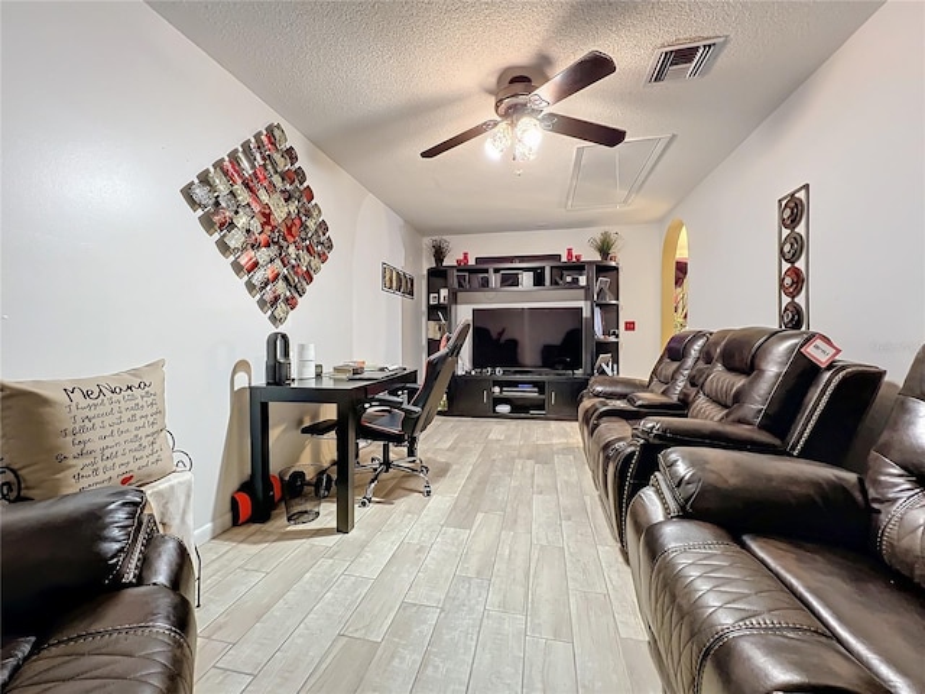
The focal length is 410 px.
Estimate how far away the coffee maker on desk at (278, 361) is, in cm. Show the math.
Edges: (278, 331), (278, 385)
True size ≈ 31.5 cm
Size in the image = 385 - 331 = 54 px
Depth = focal length × true size / size in the image = 410 × 31.5 / 54 = 239.2 cm
